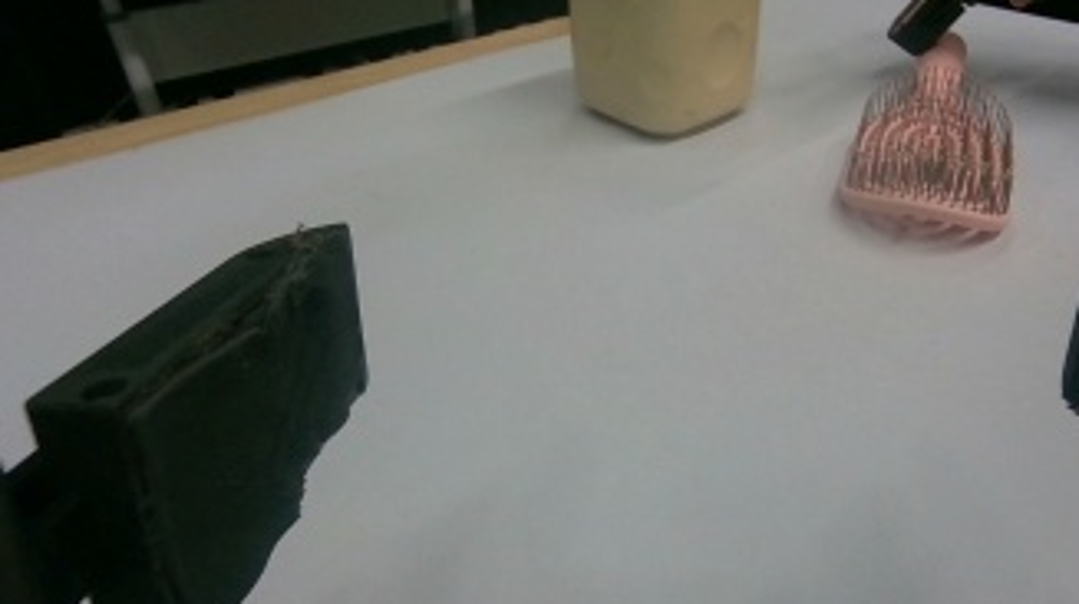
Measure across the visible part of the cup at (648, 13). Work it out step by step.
True size ≈ 9.8 cm
Endpoints: (569, 13), (757, 13)
Size in the image = 757 - 569 = 188 px
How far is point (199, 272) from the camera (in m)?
0.274
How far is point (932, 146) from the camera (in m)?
0.308
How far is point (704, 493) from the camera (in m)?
0.191
